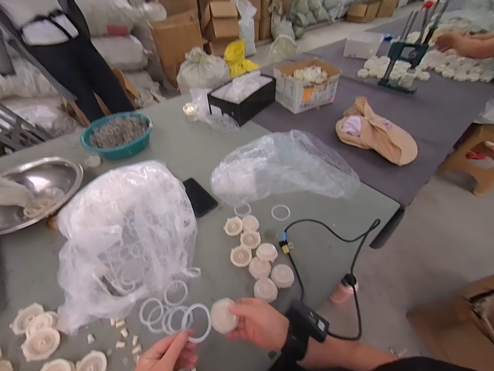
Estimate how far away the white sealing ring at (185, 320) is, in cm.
35.8
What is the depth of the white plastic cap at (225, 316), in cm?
39.3
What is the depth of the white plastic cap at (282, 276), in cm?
51.0
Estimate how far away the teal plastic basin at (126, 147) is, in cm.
87.4
